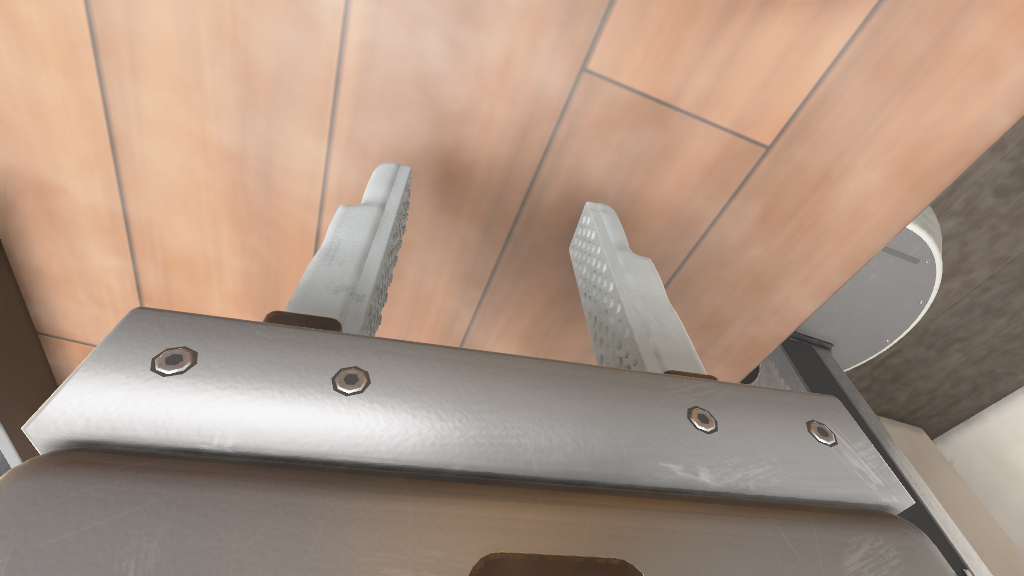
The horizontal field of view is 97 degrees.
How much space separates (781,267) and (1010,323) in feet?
5.589

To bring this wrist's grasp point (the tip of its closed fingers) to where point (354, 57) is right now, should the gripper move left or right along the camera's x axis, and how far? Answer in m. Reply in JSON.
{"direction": "left", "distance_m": 0.049}

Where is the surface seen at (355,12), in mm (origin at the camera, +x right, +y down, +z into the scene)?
(-51, -90, 149)

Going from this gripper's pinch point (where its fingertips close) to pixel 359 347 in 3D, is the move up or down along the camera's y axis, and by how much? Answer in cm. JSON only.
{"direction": "down", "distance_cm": 3.4}

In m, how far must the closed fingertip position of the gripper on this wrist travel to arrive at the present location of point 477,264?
0.063

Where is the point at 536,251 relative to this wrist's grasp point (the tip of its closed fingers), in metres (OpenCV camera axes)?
(0.017, 0.009, 0.056)

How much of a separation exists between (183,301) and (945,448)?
2277 millimetres

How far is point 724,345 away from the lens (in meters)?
0.242

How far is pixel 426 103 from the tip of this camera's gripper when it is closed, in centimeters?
5.2

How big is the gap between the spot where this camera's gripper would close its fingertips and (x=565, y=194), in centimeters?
4.9

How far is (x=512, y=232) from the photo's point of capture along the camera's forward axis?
0.200m

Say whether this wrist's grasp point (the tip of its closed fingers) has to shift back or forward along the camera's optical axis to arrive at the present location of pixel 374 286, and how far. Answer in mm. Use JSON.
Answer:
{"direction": "back", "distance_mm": 57}

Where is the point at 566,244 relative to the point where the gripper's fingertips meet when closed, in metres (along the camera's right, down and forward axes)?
(0.030, 0.006, 0.053)

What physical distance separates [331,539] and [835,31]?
197 mm

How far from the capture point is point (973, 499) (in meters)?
1.404

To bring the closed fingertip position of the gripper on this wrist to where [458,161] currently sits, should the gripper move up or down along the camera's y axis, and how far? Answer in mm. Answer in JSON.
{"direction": "up", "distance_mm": 25}

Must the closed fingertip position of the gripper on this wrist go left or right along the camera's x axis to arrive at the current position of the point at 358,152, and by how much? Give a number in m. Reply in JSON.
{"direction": "left", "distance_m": 0.055}

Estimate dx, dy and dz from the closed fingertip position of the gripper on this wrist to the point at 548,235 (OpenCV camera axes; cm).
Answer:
(2.2, 0.2, 5.0)

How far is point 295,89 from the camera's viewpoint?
164 mm

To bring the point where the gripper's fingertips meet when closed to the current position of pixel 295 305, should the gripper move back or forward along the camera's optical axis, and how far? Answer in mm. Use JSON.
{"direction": "back", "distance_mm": 67}
